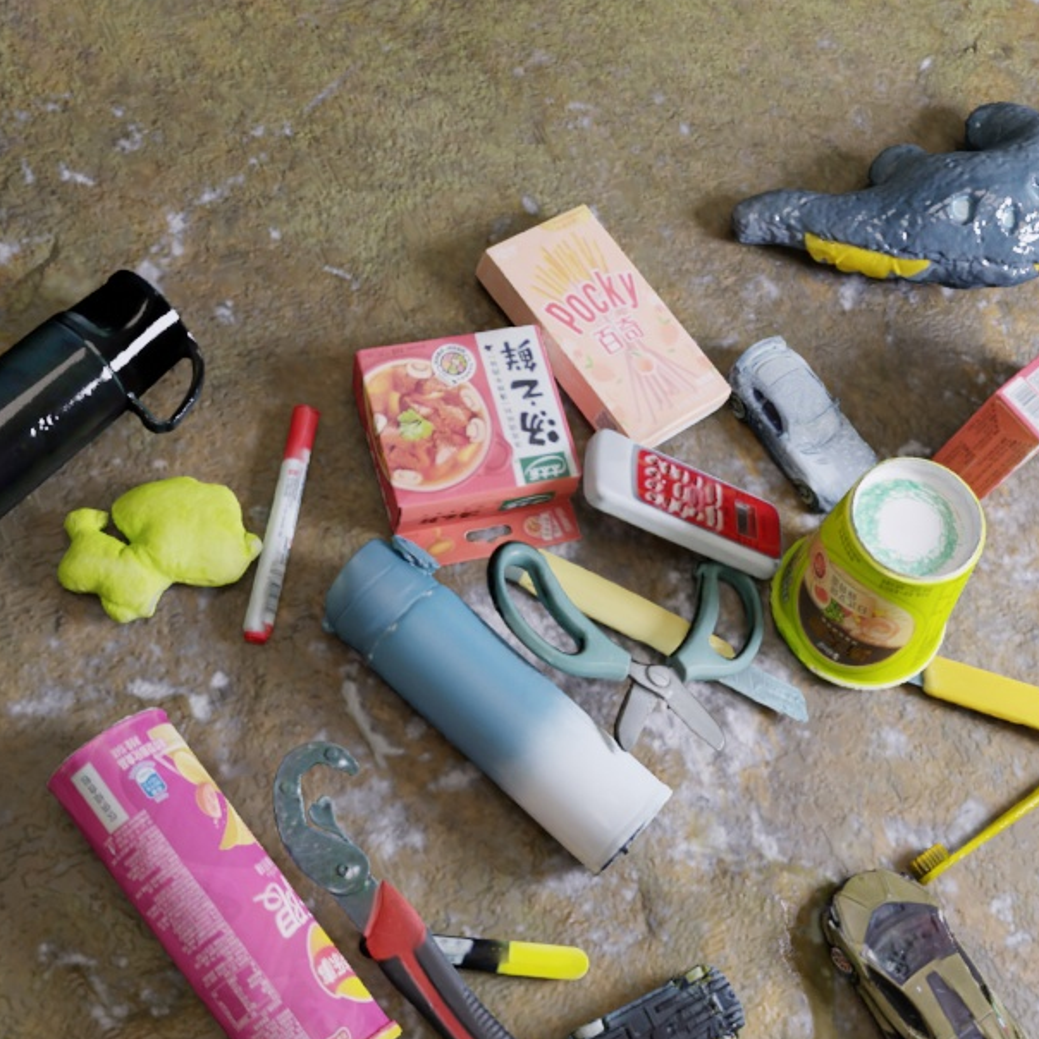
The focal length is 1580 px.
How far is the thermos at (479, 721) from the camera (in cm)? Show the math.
Opposite edges: (346, 564), (640, 834)
True span parallel to the image plane ≈ 22.1 cm
Span in the image = √((640 - 346)² + (834 - 564)²) = 399 px
Depth = focal length × true span / span in the image = 1580 × 22.1 / 399 = 87.5 cm
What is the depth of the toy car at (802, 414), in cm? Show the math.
Opposite edges: (744, 350), (848, 489)
True span parallel to the image plane ≈ 11.0 cm
Span in the image = √((848 - 744)² + (489 - 350)²) = 174 px
Depth = focal length × true span / span in the image = 1580 × 11.0 / 174 = 99.9 cm
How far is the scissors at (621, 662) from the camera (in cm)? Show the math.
Opposite edges: (496, 610), (761, 610)
True span parallel to the image plane ≈ 15.3 cm
Span in the image = 761 - 496 = 265 px
Depth = focal length × true span / span in the image = 1580 × 15.3 / 265 = 91.2 cm
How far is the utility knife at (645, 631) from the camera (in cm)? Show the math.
Opposite edges: (517, 573), (808, 715)
True span parallel to the image plane ≈ 19.2 cm
Span in the image = √((808 - 517)² + (715 - 573)²) = 324 px
Depth = focal length × true span / span in the image = 1580 × 19.2 / 324 = 93.6 cm
